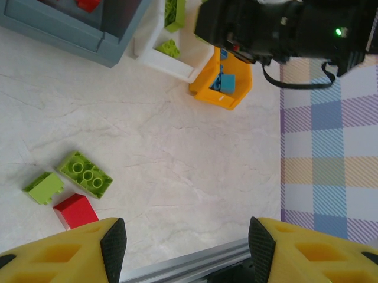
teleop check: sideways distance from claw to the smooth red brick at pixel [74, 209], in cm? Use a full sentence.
The off-center distance of the smooth red brick at pixel [74, 209] from the gripper centerline is 13 cm to the left.

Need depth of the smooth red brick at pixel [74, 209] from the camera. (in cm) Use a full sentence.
The scene depth at the smooth red brick at pixel [74, 209] is 27 cm.

